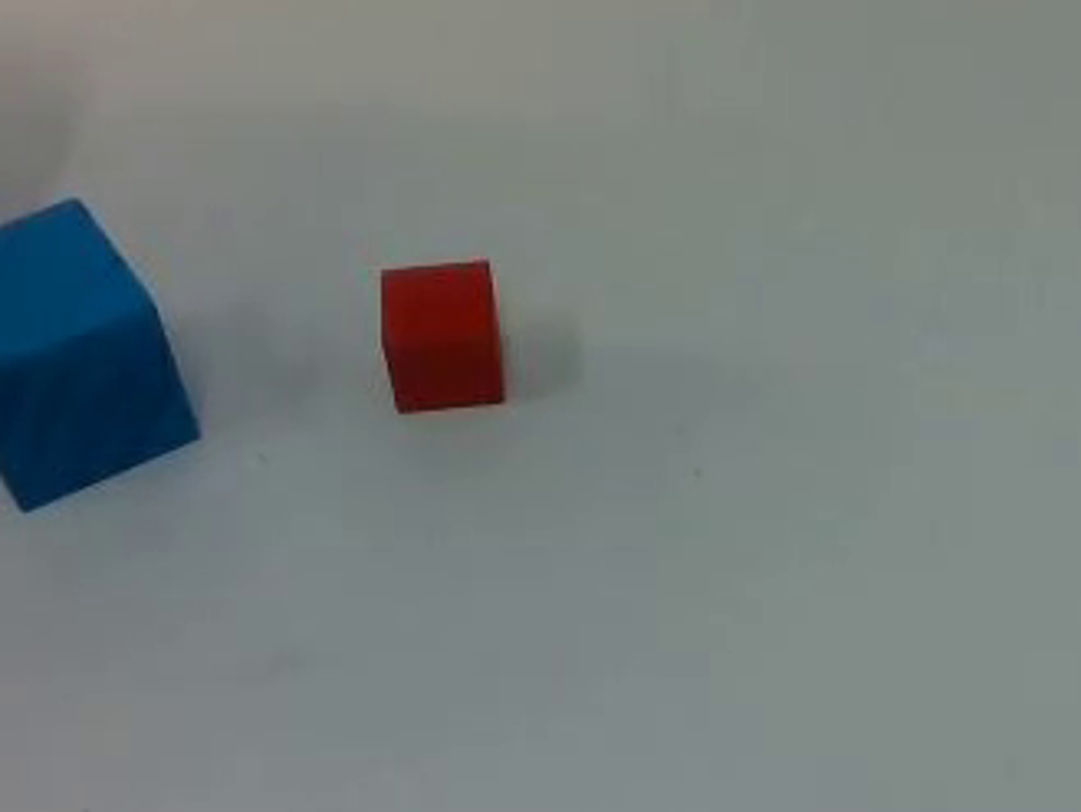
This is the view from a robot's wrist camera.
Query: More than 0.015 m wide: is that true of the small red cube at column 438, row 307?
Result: yes
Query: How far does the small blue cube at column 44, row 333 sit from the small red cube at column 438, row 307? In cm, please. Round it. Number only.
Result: 10
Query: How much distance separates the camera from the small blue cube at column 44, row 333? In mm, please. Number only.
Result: 493
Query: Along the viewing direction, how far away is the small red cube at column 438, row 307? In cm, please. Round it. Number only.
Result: 54
